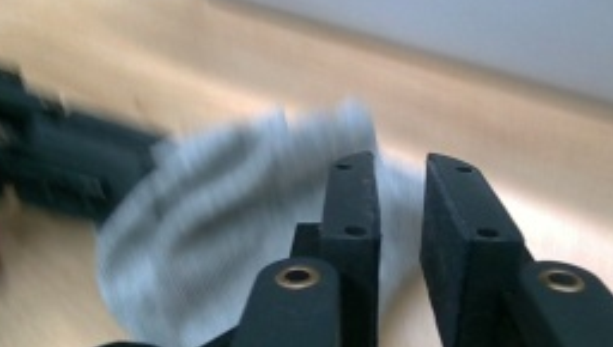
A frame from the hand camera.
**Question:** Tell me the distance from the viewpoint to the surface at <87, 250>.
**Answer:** about 18.5 cm

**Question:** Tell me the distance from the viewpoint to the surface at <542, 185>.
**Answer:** about 15.9 cm

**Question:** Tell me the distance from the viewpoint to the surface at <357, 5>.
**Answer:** about 20.4 cm

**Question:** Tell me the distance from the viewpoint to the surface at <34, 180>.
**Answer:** about 15.4 cm

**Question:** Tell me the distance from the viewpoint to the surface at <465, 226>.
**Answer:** about 7.3 cm

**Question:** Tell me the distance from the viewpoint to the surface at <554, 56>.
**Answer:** about 16.5 cm

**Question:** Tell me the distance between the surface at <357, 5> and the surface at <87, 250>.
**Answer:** about 13.4 cm

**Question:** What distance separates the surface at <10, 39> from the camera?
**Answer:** about 28.7 cm

